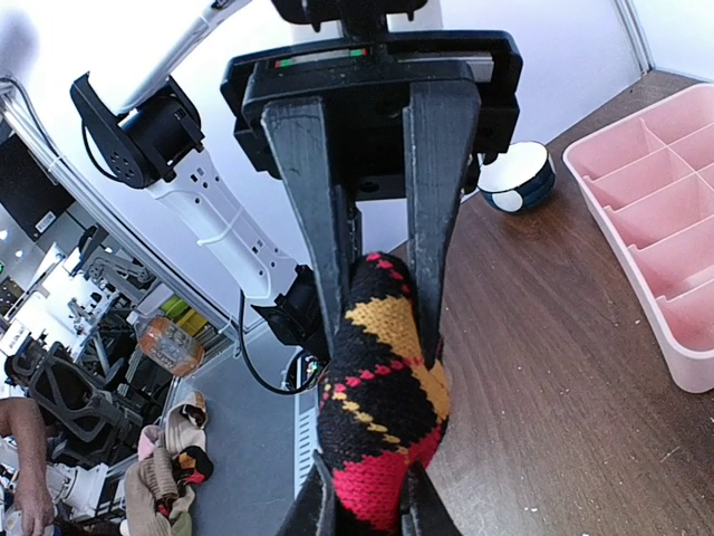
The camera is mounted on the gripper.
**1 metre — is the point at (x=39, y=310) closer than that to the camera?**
no

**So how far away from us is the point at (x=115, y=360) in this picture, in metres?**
The point at (x=115, y=360) sits about 3.035 metres away.

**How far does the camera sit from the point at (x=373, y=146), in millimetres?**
Approximately 129 millimetres.

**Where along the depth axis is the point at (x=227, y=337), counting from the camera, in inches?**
32.4 inches.

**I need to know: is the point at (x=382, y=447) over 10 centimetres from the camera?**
no

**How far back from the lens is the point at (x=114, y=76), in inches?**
I'd estimate 9.3 inches.

